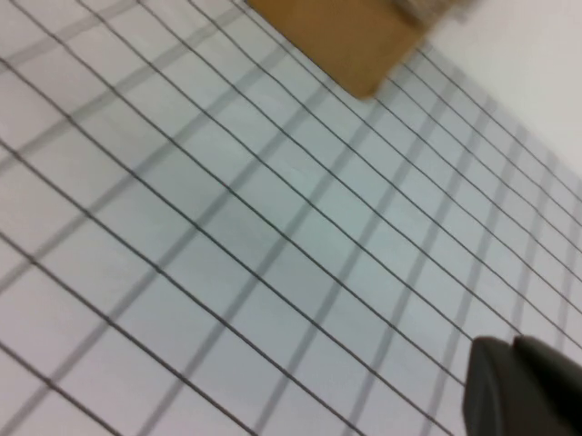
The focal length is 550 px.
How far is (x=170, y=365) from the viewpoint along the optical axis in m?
0.281

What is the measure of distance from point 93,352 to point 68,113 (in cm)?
14.3

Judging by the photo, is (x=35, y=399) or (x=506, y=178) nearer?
(x=35, y=399)

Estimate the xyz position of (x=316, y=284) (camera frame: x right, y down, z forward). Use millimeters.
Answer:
(18, 35, 356)

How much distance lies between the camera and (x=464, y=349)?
39.7 centimetres

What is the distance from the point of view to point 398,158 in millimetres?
467

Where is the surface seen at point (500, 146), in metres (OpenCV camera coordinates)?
(0.214, -0.085, 0.562)

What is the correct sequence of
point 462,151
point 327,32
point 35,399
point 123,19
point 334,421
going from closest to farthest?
point 35,399 → point 334,421 → point 123,19 → point 327,32 → point 462,151

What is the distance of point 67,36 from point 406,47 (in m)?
0.243

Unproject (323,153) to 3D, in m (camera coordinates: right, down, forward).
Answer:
(0.026, -0.059, 0.421)

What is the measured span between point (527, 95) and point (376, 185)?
256 millimetres

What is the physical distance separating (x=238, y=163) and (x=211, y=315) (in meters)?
0.113

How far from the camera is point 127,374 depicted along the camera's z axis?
0.268 meters

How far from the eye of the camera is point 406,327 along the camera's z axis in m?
0.379

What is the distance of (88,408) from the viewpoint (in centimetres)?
25.2

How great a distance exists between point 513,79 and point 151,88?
1.291 feet

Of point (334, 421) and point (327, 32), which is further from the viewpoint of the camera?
point (327, 32)

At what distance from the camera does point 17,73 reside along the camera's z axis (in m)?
0.318

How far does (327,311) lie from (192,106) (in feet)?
0.539

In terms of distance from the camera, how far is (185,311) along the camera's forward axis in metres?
0.300

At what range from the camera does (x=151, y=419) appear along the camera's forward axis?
26.4 centimetres

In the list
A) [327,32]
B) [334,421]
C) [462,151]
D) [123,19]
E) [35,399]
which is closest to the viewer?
[35,399]

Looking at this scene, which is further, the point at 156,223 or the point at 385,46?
the point at 385,46
